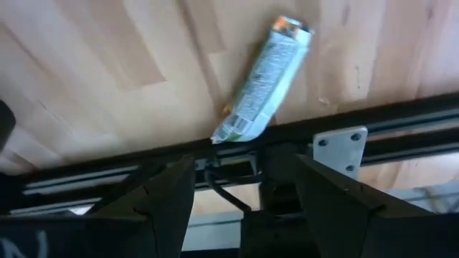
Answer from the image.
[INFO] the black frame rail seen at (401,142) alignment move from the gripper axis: 17.3 cm to the right, 4.5 cm down
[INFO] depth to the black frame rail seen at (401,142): 24.5 cm
